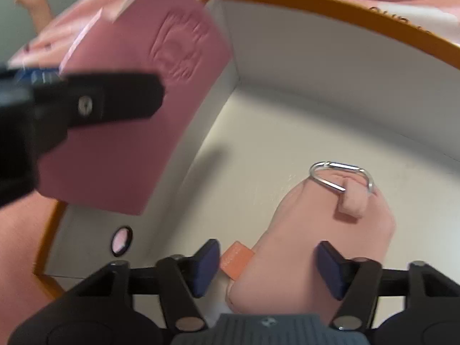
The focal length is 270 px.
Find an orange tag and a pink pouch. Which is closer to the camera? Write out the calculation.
Orange tag: pixel (238, 255), depth ≈ 16.4 cm
Pink pouch: pixel (109, 166), depth ≈ 9.8 cm
Comparison: 9.8 < 16.4
Answer: pink pouch
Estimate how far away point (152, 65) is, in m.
0.10
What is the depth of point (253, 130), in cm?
24.2
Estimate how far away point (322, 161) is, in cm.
22.9
